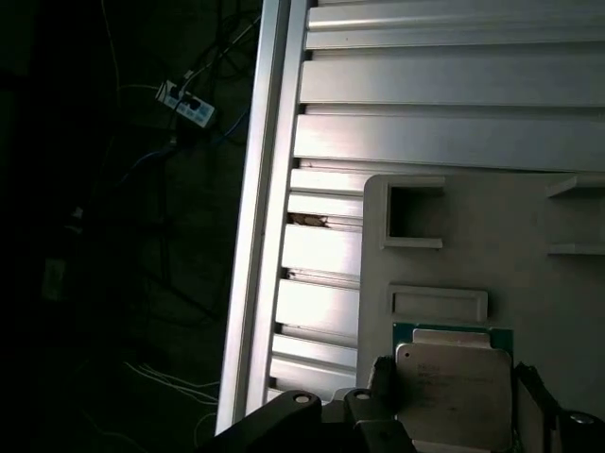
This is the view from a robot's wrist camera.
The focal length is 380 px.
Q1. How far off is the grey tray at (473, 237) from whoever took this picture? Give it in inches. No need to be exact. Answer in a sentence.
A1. From the lens, the grey tray at (473, 237) is about 9 in away.

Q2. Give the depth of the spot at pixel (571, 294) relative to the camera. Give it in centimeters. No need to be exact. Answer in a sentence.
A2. The camera sees the spot at pixel (571, 294) at a depth of 20 cm.

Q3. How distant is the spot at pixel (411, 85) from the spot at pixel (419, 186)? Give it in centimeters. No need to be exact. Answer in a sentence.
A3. The vector from the spot at pixel (419, 186) to the spot at pixel (411, 85) has a length of 8 cm.

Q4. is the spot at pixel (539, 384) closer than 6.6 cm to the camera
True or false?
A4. false

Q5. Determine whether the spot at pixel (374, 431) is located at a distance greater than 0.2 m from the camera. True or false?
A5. false

